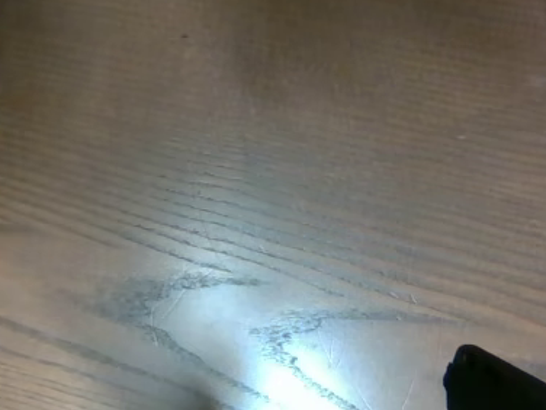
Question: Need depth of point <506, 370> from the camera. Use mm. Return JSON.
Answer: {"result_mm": 84}

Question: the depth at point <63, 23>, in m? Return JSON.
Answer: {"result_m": 0.258}

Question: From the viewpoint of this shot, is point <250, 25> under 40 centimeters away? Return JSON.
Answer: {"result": true}

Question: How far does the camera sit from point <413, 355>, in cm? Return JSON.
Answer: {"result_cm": 28.2}

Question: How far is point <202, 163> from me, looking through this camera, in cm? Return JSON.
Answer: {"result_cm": 26.8}

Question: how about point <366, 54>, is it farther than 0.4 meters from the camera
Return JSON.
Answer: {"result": false}

